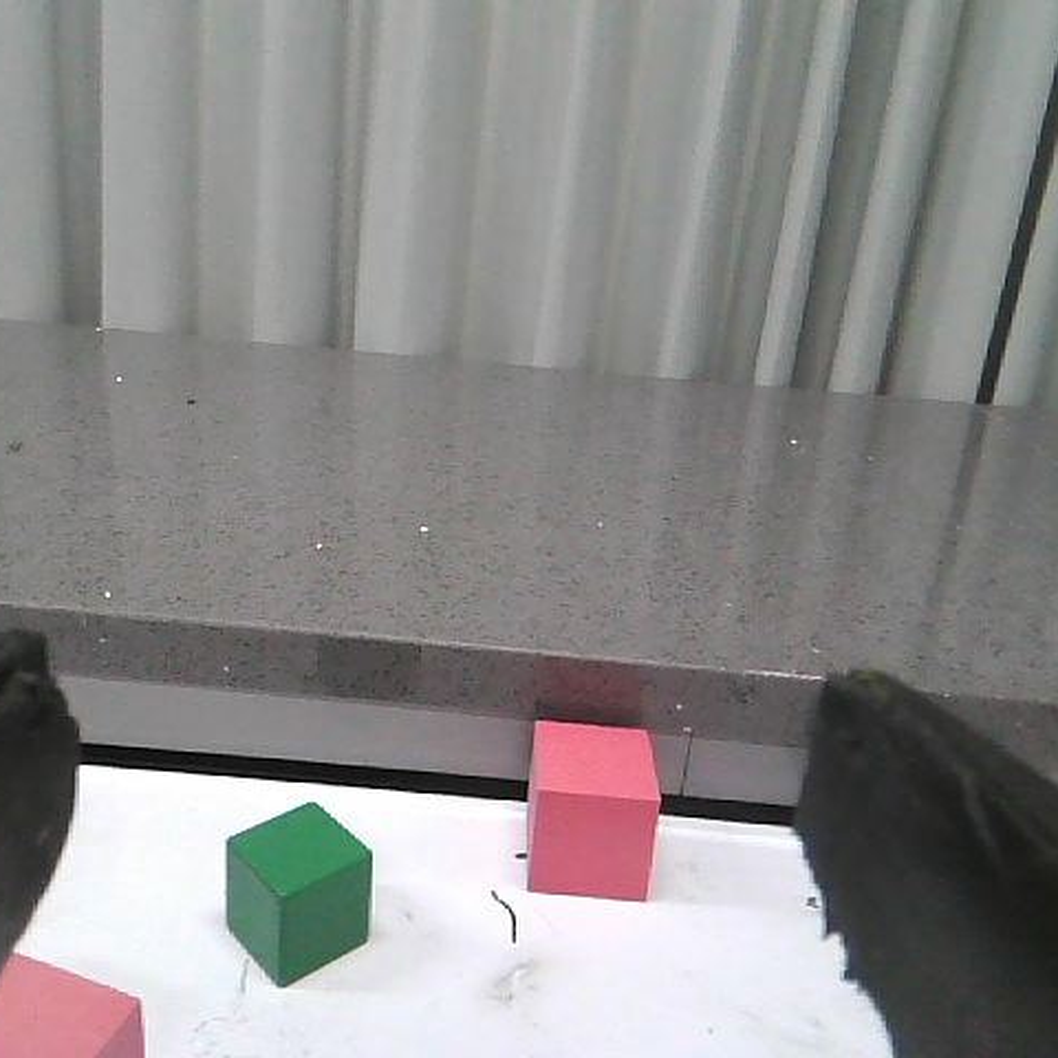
the pink cube located at (591, 799) span across: 0.061 m.
the green cube located at (298, 869) span across: 0.075 m.
